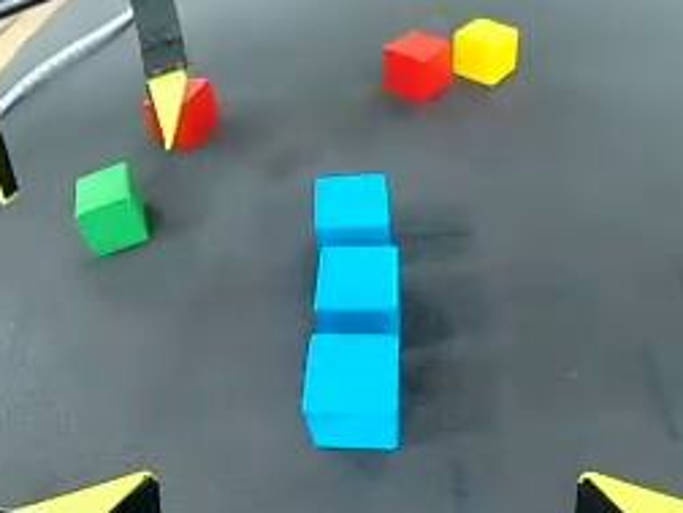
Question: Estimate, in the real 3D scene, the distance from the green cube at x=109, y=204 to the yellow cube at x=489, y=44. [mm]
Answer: 235 millimetres

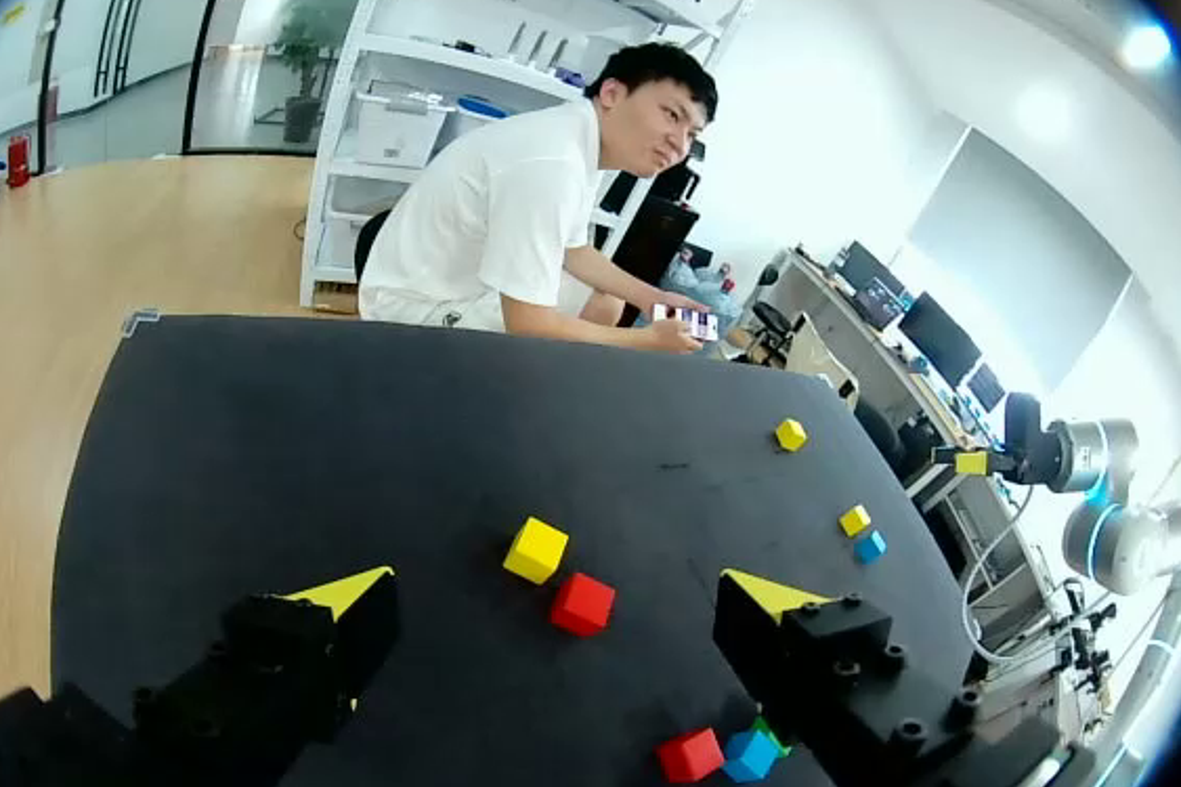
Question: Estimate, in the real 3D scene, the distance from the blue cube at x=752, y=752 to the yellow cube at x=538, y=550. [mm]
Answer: 221 millimetres

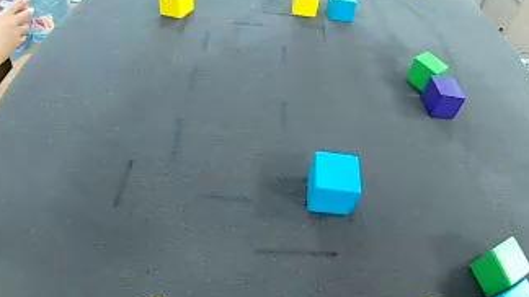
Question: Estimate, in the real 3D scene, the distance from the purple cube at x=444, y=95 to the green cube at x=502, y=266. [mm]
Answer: 168 millimetres

